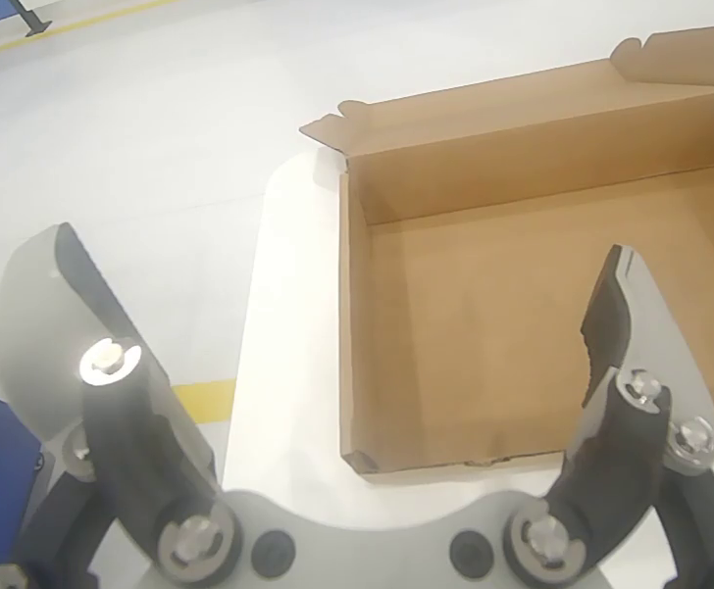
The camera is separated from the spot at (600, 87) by 49.5cm.
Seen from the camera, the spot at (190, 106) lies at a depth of 196.2cm.
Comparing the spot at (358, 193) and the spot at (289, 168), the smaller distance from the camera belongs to the spot at (358, 193).
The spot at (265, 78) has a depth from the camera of 194.4cm.
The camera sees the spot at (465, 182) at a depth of 38.0cm.
